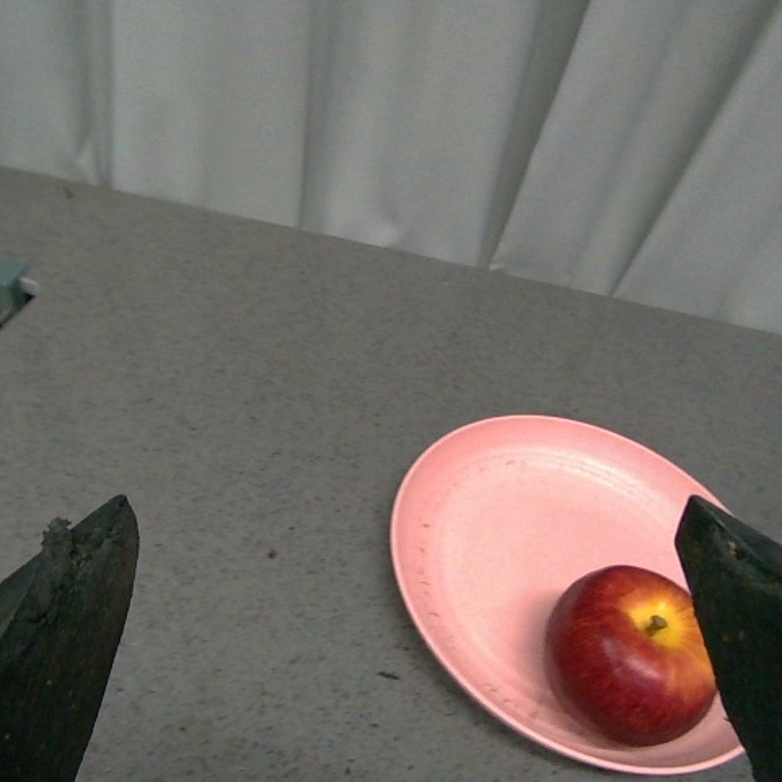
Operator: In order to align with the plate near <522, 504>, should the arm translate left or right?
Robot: Right
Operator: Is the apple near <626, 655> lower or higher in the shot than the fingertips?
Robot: Lower
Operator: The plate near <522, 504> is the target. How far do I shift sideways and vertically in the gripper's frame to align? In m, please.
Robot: Right by 0.108 metres; down by 0.204 metres
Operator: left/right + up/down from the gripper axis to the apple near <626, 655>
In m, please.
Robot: Right by 0.114 metres; down by 0.170 metres
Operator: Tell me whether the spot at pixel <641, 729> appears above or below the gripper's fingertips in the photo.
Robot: Below
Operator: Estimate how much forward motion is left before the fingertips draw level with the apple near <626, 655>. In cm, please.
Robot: Approximately 10.9 centimetres
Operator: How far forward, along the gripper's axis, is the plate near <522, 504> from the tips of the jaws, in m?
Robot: Approximately 0.255 metres
